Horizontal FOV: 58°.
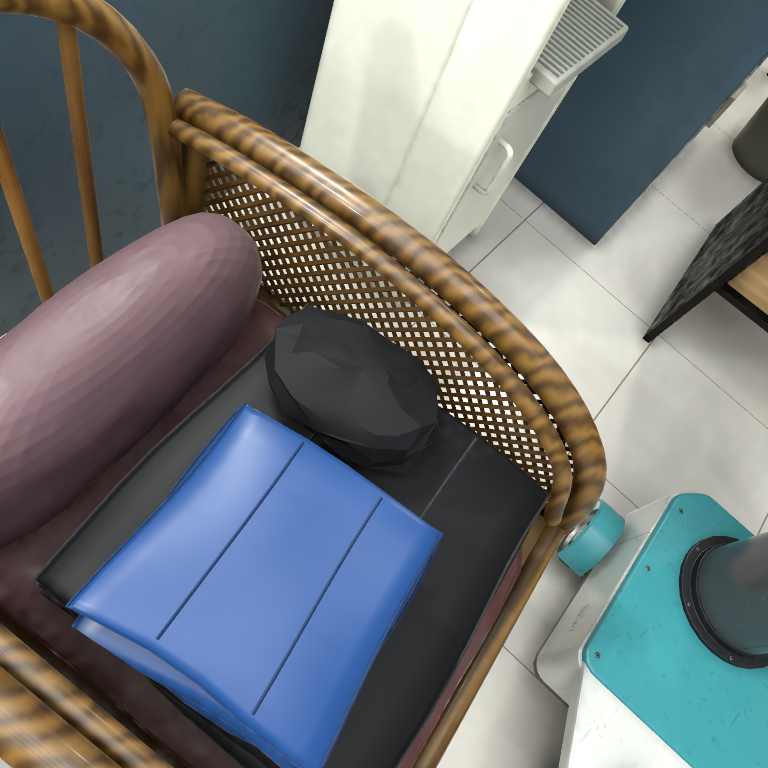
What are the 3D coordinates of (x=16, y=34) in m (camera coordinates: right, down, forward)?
(-0.407, -0.387, 0.759)

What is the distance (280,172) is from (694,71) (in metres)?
0.917

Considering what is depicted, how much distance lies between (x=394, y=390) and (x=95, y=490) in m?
0.334

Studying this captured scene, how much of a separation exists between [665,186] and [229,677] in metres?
1.706

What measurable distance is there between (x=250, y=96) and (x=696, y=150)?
130.8cm

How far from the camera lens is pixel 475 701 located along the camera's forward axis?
110.0 centimetres

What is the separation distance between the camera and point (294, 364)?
0.688 m

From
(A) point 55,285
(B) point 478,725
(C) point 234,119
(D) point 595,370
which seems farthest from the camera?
(D) point 595,370

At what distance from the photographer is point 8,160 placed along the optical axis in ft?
2.025

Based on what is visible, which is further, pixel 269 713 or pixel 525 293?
pixel 525 293

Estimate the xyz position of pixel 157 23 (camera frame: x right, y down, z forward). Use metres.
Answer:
(-0.301, -0.479, 0.912)

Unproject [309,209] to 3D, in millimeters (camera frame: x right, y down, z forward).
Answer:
(-78, -184, 721)

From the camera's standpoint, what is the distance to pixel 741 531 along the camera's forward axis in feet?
3.665

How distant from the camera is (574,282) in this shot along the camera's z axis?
155.7cm

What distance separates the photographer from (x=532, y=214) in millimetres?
1613

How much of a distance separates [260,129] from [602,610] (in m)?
0.801

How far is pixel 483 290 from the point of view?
27.94 inches

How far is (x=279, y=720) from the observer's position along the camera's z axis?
51.5cm

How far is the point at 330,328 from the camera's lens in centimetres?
71.4

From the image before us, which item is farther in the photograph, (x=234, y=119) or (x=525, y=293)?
(x=525, y=293)

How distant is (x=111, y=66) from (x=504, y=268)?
0.891 m

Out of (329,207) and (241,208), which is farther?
(241,208)

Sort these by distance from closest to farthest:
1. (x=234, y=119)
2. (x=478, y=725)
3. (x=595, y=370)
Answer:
(x=234, y=119) → (x=478, y=725) → (x=595, y=370)
